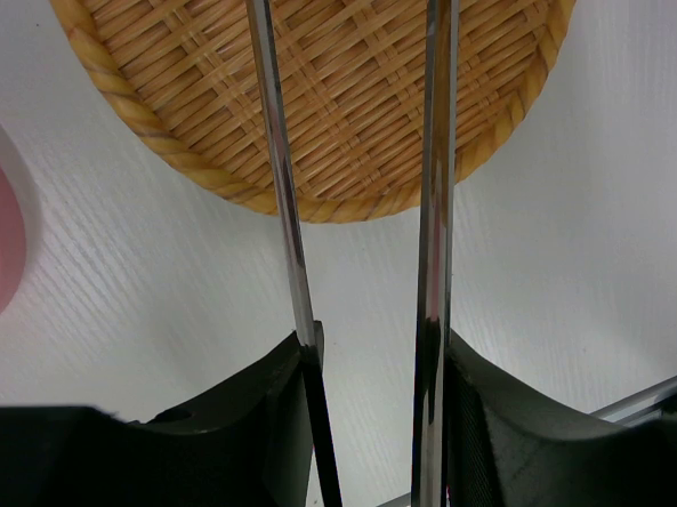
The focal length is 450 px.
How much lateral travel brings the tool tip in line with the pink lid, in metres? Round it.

Relative to the jaws, the side-to-side position of the pink lid is 0.14 m left.

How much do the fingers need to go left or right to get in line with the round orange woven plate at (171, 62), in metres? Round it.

The side offset from the fingertips to the round orange woven plate works out to 0.07 m left.

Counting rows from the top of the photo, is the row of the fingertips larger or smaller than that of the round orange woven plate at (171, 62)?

The row number is larger for the fingertips.

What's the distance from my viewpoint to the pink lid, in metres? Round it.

The pink lid is at a depth of 0.16 m.

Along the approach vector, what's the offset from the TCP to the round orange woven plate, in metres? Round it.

To be level with the round orange woven plate, the gripper must still advance 0.07 m.

